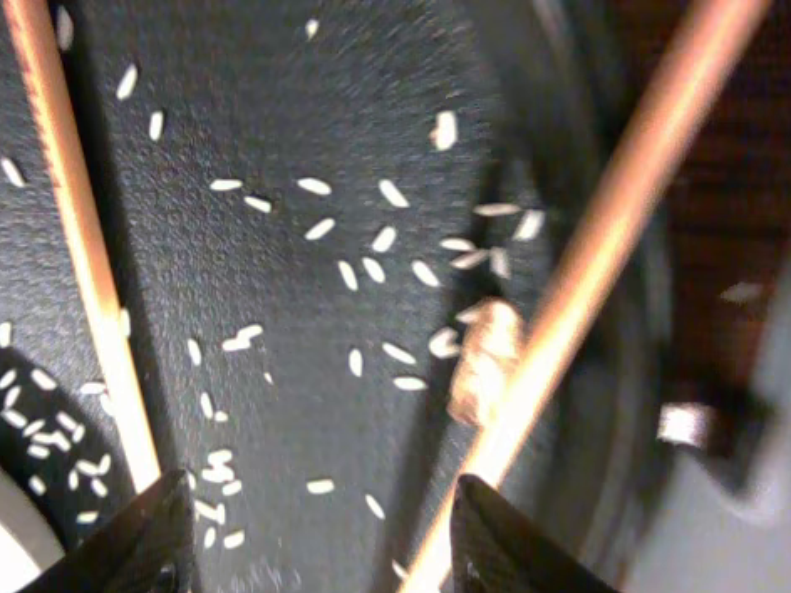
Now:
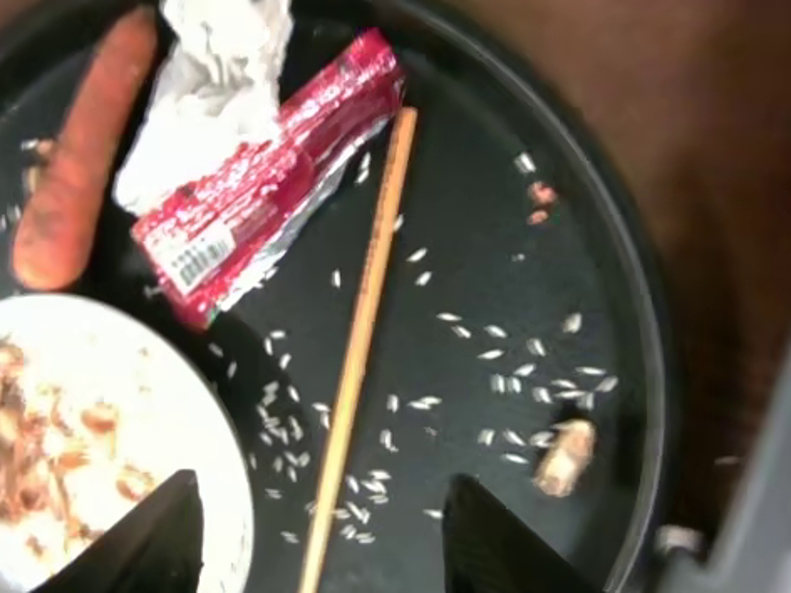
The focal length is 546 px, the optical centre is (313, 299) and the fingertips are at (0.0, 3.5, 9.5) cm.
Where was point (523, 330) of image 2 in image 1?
[360, 171]
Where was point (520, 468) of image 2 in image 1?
[421, 396]
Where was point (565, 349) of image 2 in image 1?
[440, 183]
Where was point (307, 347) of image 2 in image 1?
[24, 302]
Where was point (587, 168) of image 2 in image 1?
out of view
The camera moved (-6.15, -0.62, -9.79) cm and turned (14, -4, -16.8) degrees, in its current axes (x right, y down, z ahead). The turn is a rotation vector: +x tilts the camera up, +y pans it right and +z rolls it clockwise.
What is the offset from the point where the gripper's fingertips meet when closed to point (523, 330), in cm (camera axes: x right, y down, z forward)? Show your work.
Same point in image 1: (360, 171)
Lens distortion: small
With the camera's turn undone = (360, 171) rotated by (-14, 4, 16.8) degrees = (412, 328)
Parallax in x = 412 - 523 = -111 px
Pixels from centre = 412 - 313 = 99 px
Depth = (focal length * move right - pixels from centre * move ahead) / parallax = (546 * (-6.15) - 99 * (-9.79)) / (-111) = (-3357.9 - (-969.21)) / (-111) = -2388.69 / (-111) = 21.5 cm
Right of the camera = (x - centre x) * depth / focal length = (523 - 313) * 21.5 / 546 = 8.3 cm
Down from the camera = (y - centre y) * depth / focal length = (330 - 299) * 21.5 / 546 = 1.2 cm
Offset = (right, down, depth) - fingertips = (8.3, 1.2, 21.5) - (0.0, 3.5, 9.5) = (8.3, -2.3, 12.0) cm
Would closing now pinch that exact spot? no
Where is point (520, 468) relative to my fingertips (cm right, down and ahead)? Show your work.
Same point in image 1: (421, 396)
Lens distortion: small
With the camera's turn undone = (421, 396) rotated by (-14, 4, 16.8) degrees = (415, 581)
Parallax in y = 581 - 468 = 113 px
Pixels from centre = 581 - 299 = 282 px
Depth = (focal length * move down - pixels from centre * move ahead) / parallax = (546 * (-0.62) - 282 * (-9.79)) / 113 = (-338.52 - (-2760.78)) / 113 = 2422.26 / 113 = 21.4 cm
Right of the camera = (x - centre x) * depth / focal length = (520 - 313) * 21.4 / 546 = 8.1 cm
Down from the camera = (y - centre y) * depth / focal length = (468 - 299) * 21.4 / 546 = 6.6 cm
Offset = (right, down, depth) - fingertips = (8.1, 6.6, 21.4) - (0.0, 3.5, 9.5) = (8.1, 3.1, 11.9) cm
Would closing now pinch that exact spot? no
